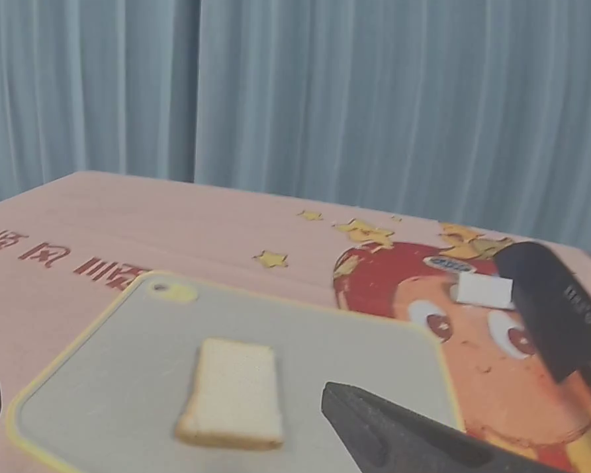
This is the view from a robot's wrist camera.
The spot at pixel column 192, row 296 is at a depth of 0.278 metres.
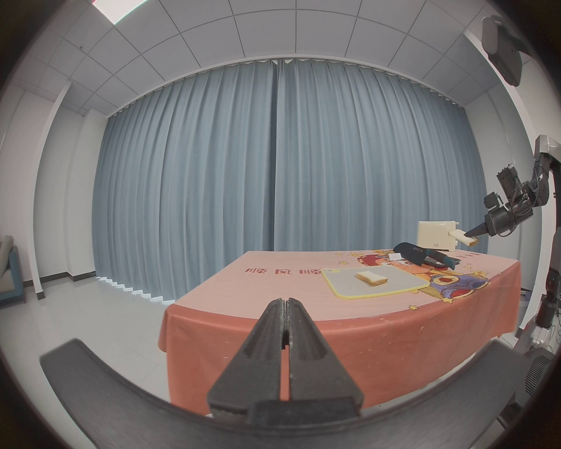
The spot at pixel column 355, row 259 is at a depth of 0.583 metres.
